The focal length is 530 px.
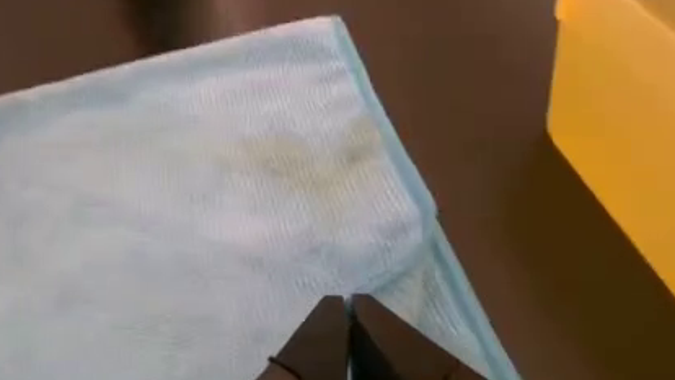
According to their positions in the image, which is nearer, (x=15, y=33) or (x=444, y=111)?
(x=444, y=111)

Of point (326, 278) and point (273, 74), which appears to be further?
point (273, 74)

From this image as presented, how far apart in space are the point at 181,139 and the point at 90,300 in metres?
0.074

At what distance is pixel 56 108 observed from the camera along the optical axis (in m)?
0.224

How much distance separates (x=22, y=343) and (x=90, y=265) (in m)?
0.033

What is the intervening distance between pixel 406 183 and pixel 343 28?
9.1 centimetres

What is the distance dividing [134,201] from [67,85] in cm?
7.9

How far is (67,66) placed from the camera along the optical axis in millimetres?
242

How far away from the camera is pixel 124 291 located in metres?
0.169

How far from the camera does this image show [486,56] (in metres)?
0.230

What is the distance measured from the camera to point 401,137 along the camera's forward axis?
20.5 centimetres

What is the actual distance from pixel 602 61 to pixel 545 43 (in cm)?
8.2

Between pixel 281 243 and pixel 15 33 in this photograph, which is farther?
pixel 15 33

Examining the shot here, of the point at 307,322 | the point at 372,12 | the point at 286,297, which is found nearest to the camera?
the point at 307,322

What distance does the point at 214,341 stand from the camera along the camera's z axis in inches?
6.20

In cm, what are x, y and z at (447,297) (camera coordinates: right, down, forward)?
(3.3, 3.3, 16.3)

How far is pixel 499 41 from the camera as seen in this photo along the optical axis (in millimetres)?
235

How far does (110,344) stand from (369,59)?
0.505ft

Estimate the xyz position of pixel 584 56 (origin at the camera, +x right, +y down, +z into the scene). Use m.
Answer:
(0.072, -0.039, 0.164)

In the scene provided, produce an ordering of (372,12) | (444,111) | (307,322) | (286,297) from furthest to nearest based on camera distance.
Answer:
(372,12)
(444,111)
(286,297)
(307,322)

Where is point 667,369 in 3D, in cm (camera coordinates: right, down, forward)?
(9.0, 4.9, 14.8)

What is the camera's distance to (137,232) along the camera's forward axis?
7.20 inches

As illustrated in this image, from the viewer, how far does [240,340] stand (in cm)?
15.8
